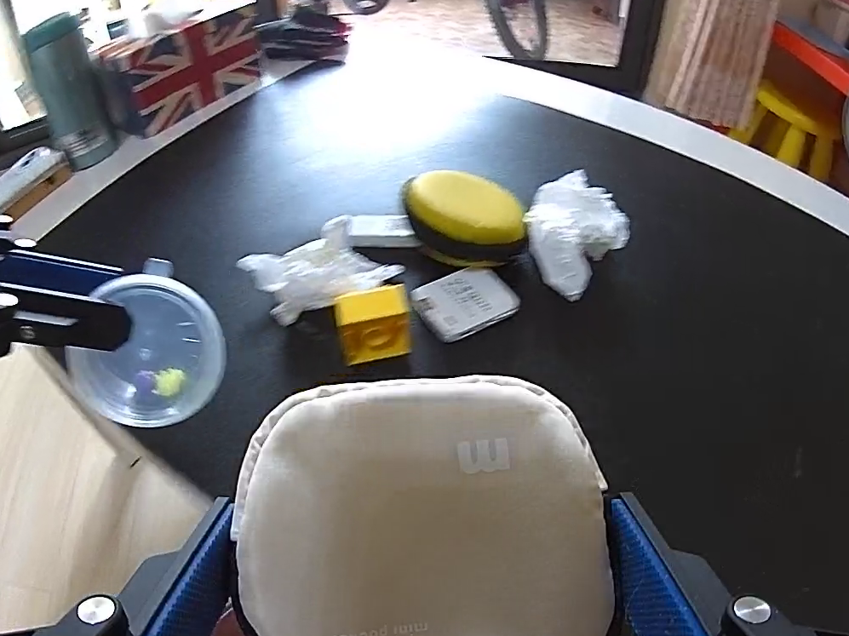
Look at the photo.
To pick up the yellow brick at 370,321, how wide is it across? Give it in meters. around 0.034 m
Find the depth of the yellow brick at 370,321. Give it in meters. around 0.241 m
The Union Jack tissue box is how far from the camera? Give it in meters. around 0.403 m
